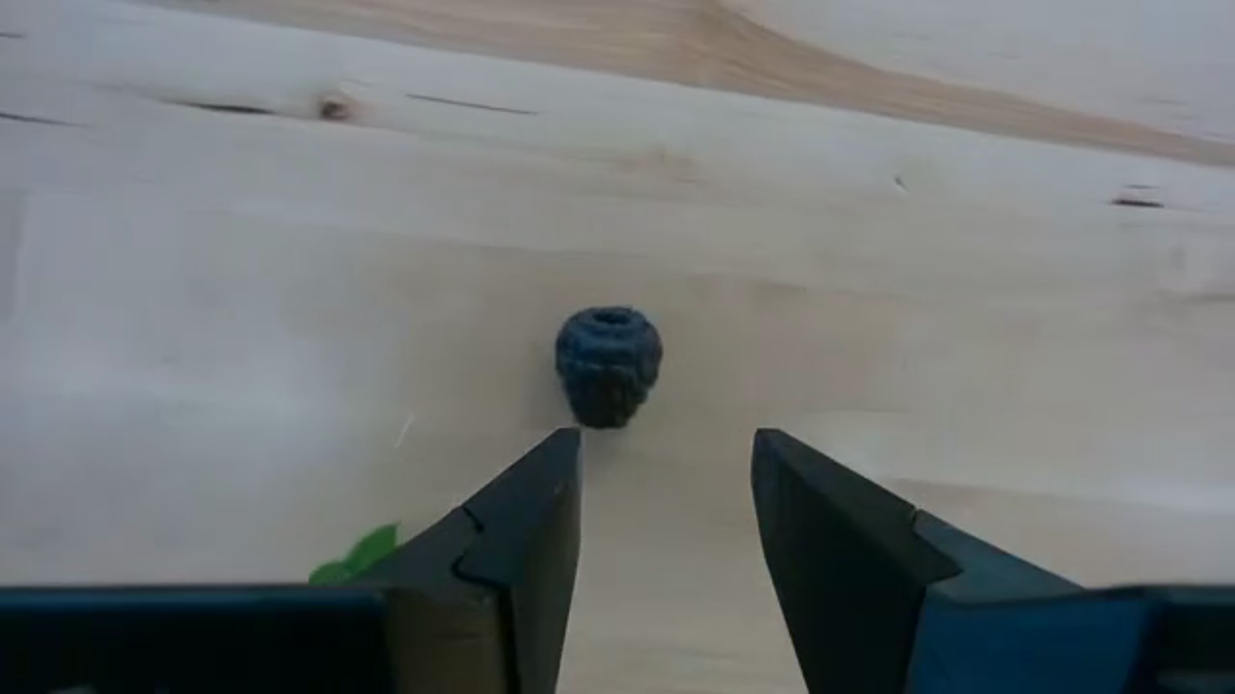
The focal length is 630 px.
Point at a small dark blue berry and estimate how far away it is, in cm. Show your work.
Location: (608, 363)
Endpoints: (608, 307), (608, 428)
Span in the image = 428 - 307 = 121 px
Physical span ≈ 2.7 cm
Distance from the camera = focal length × physical span / span in the image = 630 × 2.7 / 121 = 14.1 cm
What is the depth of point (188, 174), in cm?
13.9
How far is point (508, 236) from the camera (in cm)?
14.7
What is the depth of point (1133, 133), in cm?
16.5
